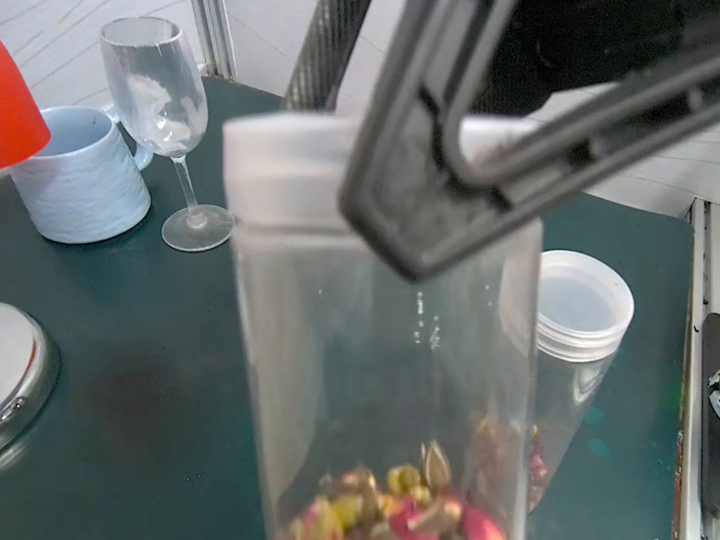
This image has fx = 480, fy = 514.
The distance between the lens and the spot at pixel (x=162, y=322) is 44.1 cm.
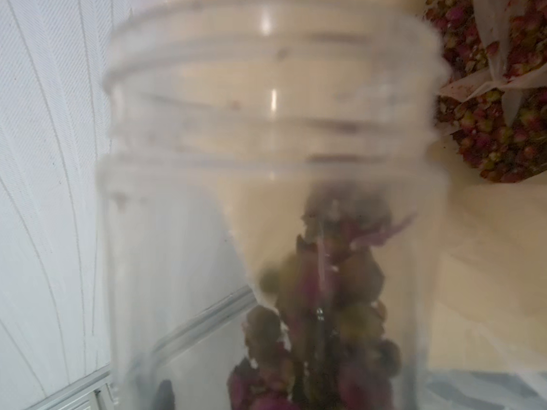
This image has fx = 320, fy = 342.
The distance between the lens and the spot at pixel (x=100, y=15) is 35.6 cm.
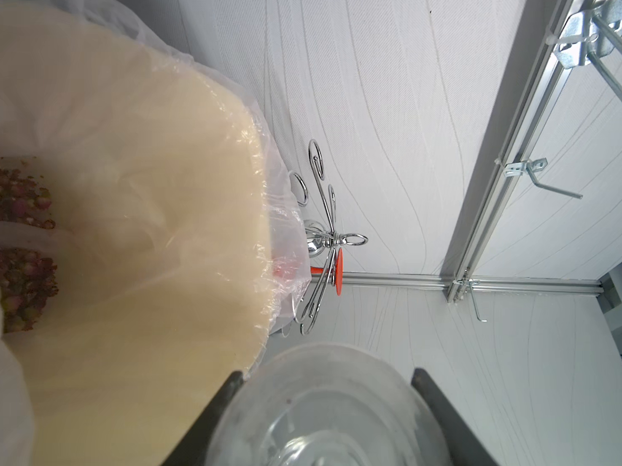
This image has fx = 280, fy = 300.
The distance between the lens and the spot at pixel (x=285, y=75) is 43.0 cm.
